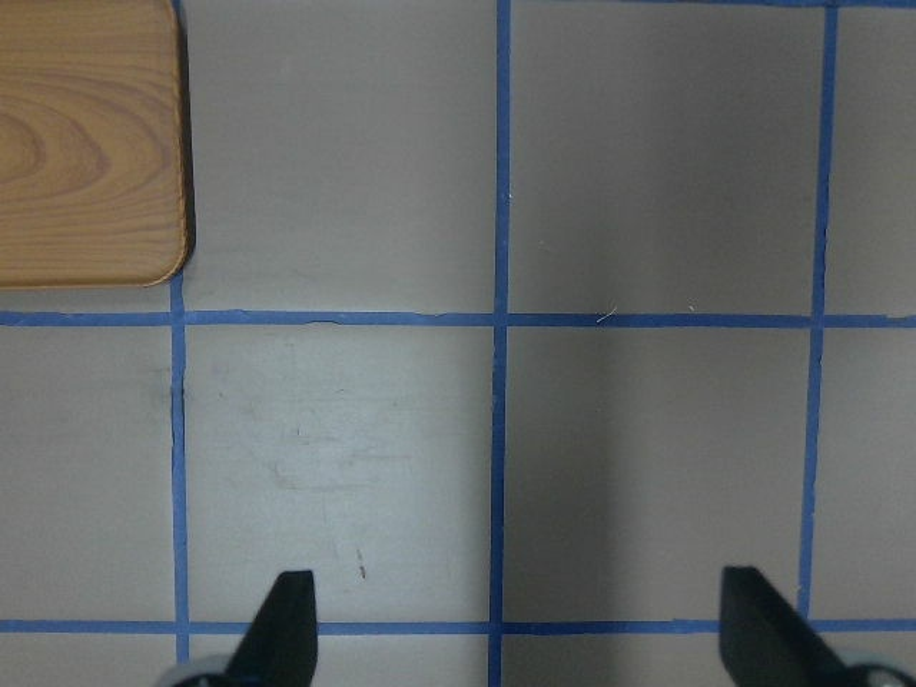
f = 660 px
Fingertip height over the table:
343 mm
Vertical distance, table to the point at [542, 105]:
0 mm
